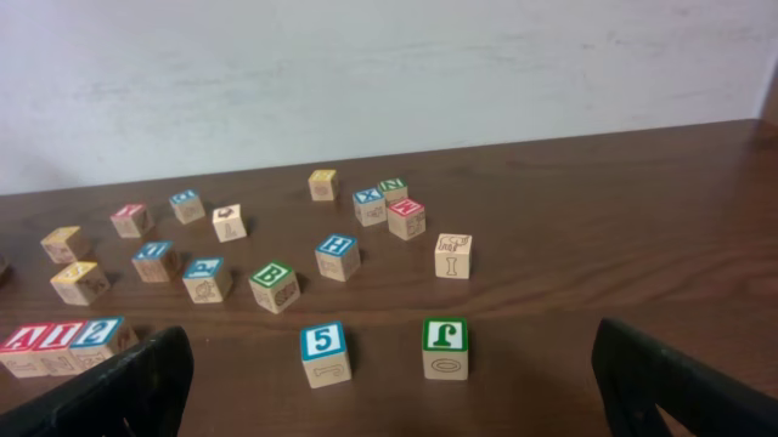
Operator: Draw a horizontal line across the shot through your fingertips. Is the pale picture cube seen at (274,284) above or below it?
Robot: above
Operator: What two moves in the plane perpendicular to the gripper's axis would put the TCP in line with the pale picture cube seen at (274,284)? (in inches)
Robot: 3.7 inches left, then 4.7 inches down
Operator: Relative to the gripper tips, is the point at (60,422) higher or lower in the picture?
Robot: lower
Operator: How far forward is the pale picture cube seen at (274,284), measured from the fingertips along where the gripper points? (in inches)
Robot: 8.1 inches
